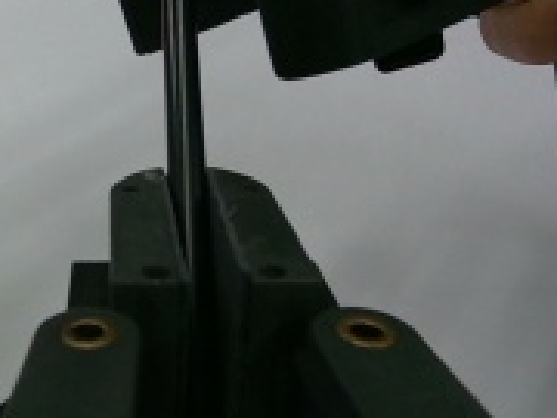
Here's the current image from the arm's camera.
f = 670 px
Input: Is pixel 82,54 farther from the camera than pixel 292,298, or is it the other way around?
Output: pixel 82,54
Input: From this vantage point, how far off is pixel 1,332?
Output: 23.1 cm
Input: camera to pixel 35,66 distance pls
Output: 36.5 cm
Input: how far away is pixel 29,267 from the camera in this shot
Output: 25.6 cm
Input: Please determine how far apart pixel 29,267 and pixel 35,66 are.
Output: 15.7 cm
Input: Tell me whether pixel 332,354 is closer to the camera than pixel 97,147.
Output: yep
